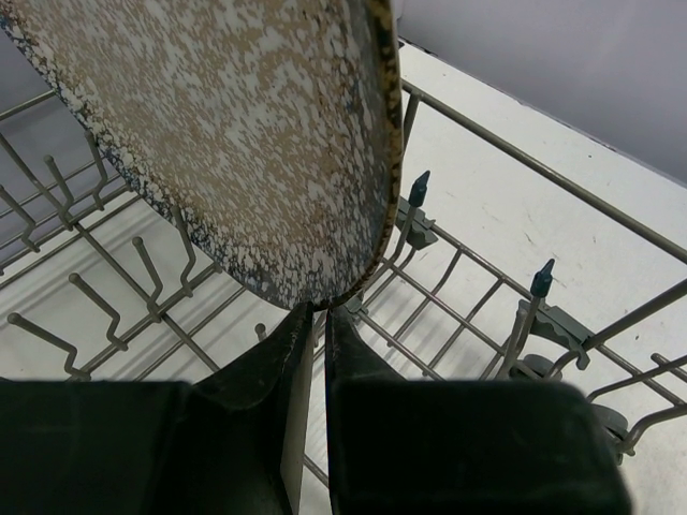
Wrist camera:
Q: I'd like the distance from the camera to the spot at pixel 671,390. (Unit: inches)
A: 11.8in
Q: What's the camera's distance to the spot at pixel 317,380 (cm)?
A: 28.1cm
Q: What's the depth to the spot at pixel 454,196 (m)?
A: 0.383m
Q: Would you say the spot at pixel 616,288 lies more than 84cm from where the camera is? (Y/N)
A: N
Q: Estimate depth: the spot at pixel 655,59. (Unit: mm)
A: 404mm
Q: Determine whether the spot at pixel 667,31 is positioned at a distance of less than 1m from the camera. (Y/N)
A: Y
